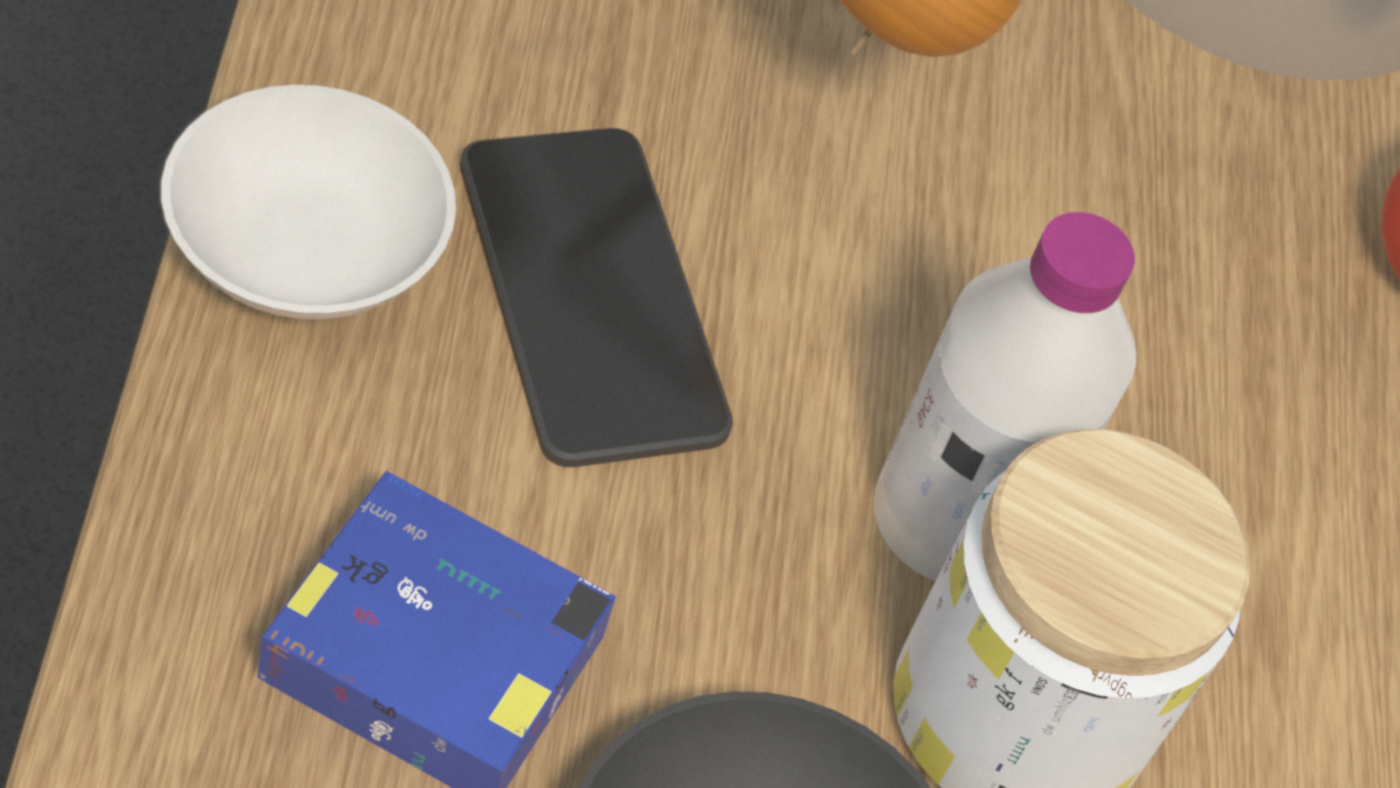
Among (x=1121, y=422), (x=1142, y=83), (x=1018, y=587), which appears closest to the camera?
(x=1018, y=587)

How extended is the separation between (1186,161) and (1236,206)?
0.028 meters

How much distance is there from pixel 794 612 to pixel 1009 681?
0.377 ft

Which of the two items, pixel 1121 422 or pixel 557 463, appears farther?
pixel 1121 422

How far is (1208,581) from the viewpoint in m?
0.795

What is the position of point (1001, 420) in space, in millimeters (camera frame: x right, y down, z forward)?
(96, 8, 839)

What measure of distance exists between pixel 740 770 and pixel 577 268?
20.7 cm

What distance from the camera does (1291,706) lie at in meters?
0.914

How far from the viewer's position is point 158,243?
1697 millimetres

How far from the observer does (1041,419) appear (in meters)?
0.833

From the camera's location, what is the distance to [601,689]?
2.844 feet

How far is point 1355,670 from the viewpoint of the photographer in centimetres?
92.8

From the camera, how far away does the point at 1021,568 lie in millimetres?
785

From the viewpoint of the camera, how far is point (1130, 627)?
78.0cm

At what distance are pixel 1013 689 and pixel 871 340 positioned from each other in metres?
0.204

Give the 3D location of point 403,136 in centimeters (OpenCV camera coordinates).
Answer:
(-10.8, -9.3, 95.2)

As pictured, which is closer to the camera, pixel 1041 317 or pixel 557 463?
pixel 1041 317
